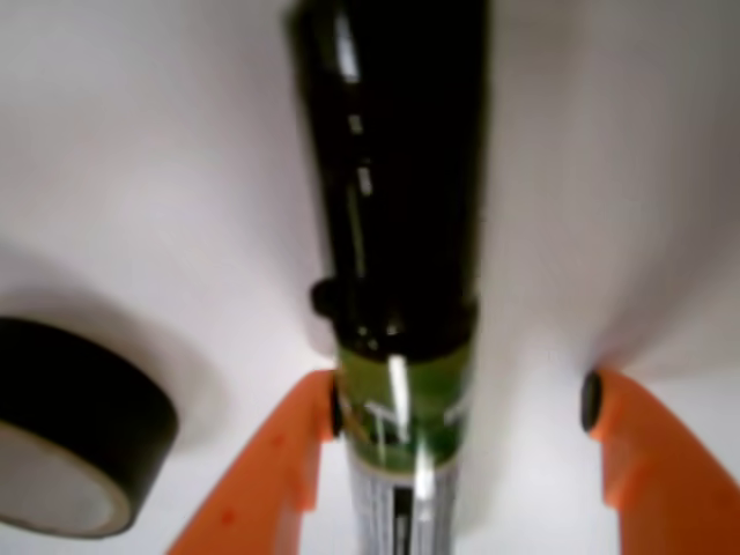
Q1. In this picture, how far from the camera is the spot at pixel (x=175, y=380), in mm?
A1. Close to 76 mm.

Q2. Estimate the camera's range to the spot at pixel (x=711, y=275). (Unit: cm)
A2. Approximately 6.0 cm.

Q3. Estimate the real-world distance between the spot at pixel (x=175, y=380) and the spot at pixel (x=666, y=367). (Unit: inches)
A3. Around 3.6 in.

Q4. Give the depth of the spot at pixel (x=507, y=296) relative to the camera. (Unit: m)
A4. Approximately 0.064 m.

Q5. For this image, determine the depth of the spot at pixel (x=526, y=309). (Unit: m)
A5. 0.065 m, roughly.

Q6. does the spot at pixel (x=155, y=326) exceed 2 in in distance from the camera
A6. yep

